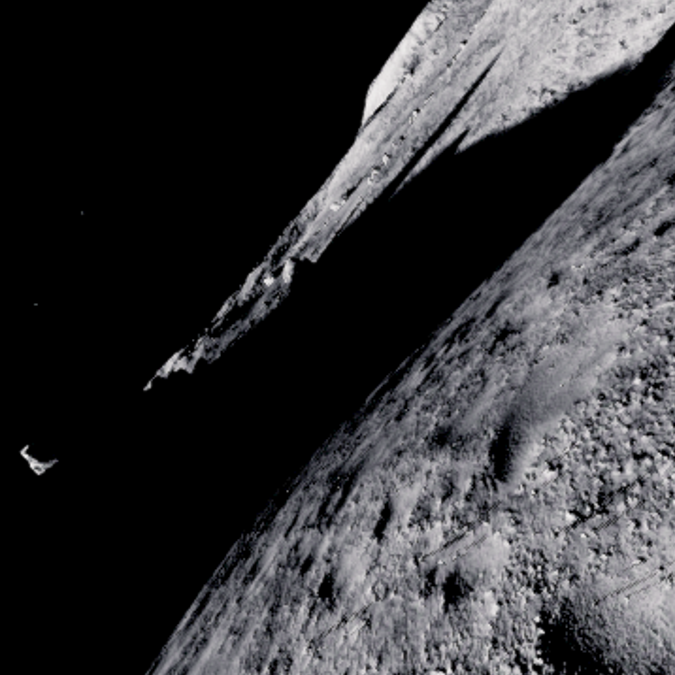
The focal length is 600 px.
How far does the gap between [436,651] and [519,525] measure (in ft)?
3.28

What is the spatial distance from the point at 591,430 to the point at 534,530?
807 mm

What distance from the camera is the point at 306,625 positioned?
20.8ft

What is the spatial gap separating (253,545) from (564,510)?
933 centimetres

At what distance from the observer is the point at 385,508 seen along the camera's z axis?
673 cm

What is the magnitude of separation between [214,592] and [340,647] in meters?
7.31

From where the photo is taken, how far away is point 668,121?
12247 mm

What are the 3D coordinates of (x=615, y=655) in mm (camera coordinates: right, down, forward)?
(1272, 1460, 2708)

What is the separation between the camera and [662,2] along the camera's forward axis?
32069 millimetres

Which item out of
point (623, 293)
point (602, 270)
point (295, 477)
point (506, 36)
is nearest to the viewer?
point (623, 293)

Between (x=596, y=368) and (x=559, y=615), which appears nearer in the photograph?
(x=559, y=615)

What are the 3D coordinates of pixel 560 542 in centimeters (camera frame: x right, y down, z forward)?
(134, 123, 357)

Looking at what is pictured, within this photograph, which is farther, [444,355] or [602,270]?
[444,355]

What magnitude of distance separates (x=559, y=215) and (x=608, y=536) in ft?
45.3

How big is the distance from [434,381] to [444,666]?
6391 millimetres

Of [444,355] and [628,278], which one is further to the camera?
[444,355]

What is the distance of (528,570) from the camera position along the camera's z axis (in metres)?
3.63

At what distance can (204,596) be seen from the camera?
12.1 meters

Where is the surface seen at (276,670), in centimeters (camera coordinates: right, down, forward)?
(-64, 353, 617)

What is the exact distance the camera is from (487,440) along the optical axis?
18.3ft

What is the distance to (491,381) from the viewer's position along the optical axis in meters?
7.09

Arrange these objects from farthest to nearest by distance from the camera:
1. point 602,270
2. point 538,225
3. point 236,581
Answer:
point 538,225, point 236,581, point 602,270

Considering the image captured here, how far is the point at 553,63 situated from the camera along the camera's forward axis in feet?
145
